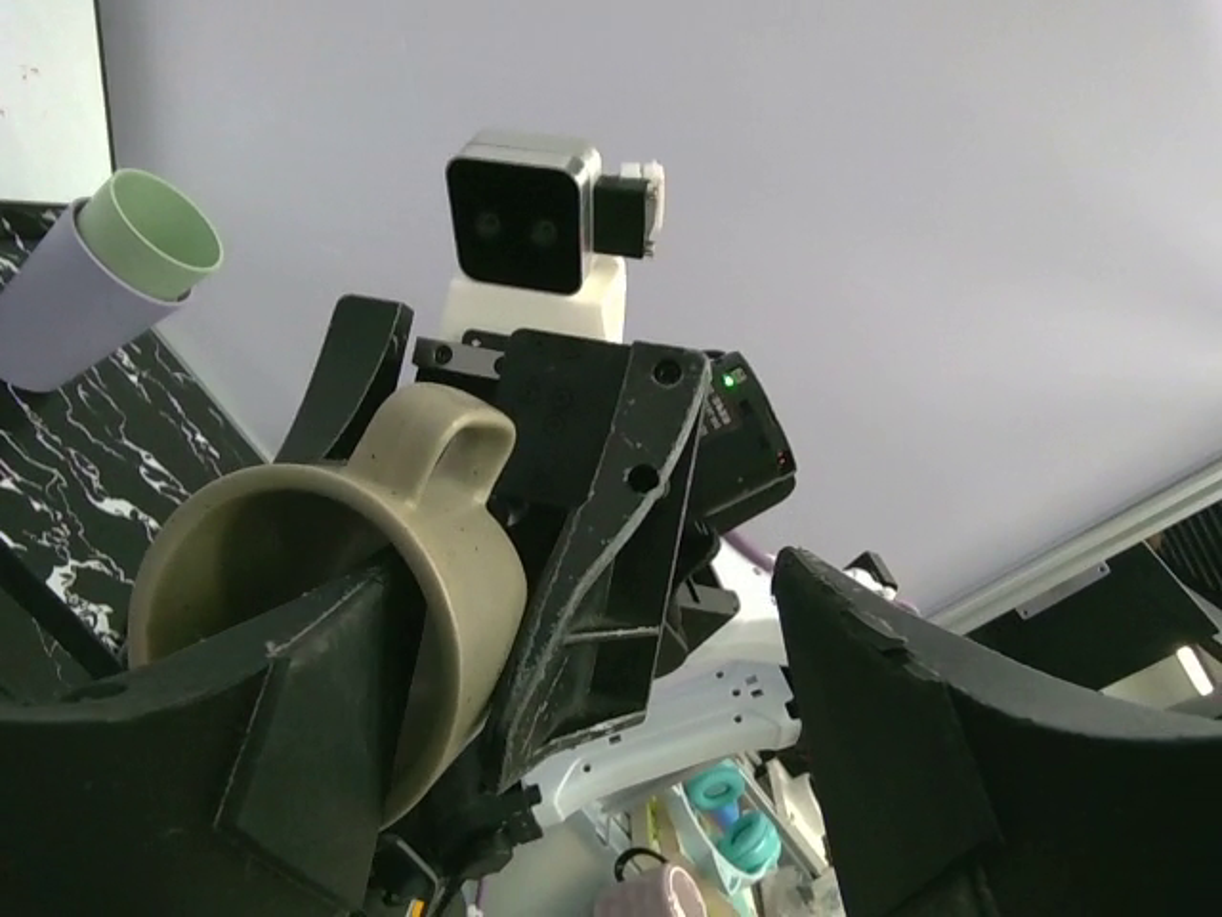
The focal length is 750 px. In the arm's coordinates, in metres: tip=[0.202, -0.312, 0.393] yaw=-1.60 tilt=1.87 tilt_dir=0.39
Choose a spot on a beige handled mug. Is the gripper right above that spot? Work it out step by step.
Beige handled mug: at (264, 533)
Going straight down, the gripper lands at: (545, 600)
Gap right in the picture: about -0.045 m
Gap up in the picture: about -0.005 m (measured in the arm's xy plane; from this camera angle, the point appears above the landing spot)
Picture right, in the arm's axes = (cos(yaw), sin(yaw)) = (cos(-1.60), sin(-1.60)) = (-0.029, -1.000)
Picture up, in the arm's axes = (-sin(yaw), cos(yaw)) = (1.000, -0.029)
Move = gap right * picture right + gap up * picture up = -0.045 * (-0.029, -1.000) + (-0.005) * (1.000, -0.029) = (-0.004, 0.045) m
New position = tip + move = (0.202, -0.312) + (-0.004, 0.045) = (0.198, -0.267) m
Distance to move = sqrt((-0.004)^2 + 0.045^2) = 0.045 m
Lined up (within 0.02 m)? 0.045 >= 0.02, so no
